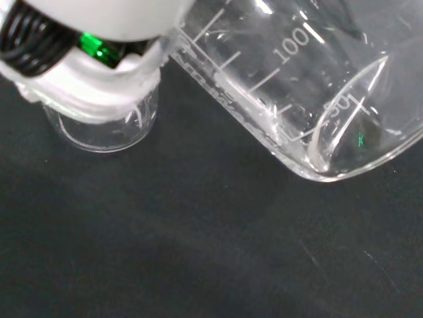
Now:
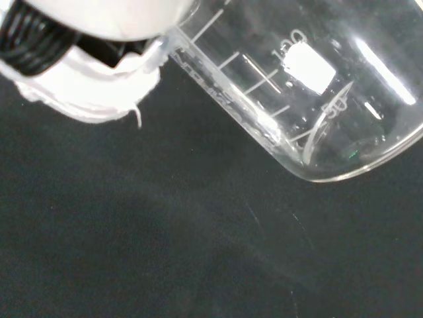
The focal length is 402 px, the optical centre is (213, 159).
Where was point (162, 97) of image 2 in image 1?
[189, 136]
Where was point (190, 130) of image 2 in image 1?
[222, 166]
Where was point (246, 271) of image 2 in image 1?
out of view
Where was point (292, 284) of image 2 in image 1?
out of view
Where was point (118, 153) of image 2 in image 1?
[143, 198]
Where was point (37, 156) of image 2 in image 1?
[59, 209]
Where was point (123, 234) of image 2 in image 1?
[150, 286]
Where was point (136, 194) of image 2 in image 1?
[163, 240]
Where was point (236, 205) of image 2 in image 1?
[286, 245]
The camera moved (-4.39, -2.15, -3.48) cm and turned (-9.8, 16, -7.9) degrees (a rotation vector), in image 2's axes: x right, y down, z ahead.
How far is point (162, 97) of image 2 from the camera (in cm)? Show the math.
Same point in image 1: (189, 136)
Lens distortion: small
Without the rotation = (189, 136) rotated by (9.8, -16, 7.9) degrees = (78, 50)
Disparity in x = 78 - 162 = -84 px
Pixels from centre = 78 - 213 = -135 px
Depth = (focal length * move right - pixels from centre * move ahead) / disparity = (402 * (-4.39) - (-135) * (-3.48)) / (-84) = (-1764.78 - 469.8) / (-84) = -2234.58 / (-84) = 26.6 cm
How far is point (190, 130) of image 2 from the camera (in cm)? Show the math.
Same point in image 1: (222, 166)
Lens distortion: small
Without the rotation = (222, 166) rotated by (9.8, -16, 7.9) degrees = (111, 89)
Disparity in x = 111 - 190 = -79 px
Pixels from centre = 111 - 213 = -102 px
Depth = (focal length * move right - pixels from centre * move ahead) / disparity = (402 * (-4.39) - (-102) * (-3.48)) / (-79) = (-1764.78 - 354.96) / (-79) = -2119.74 / (-79) = 26.8 cm
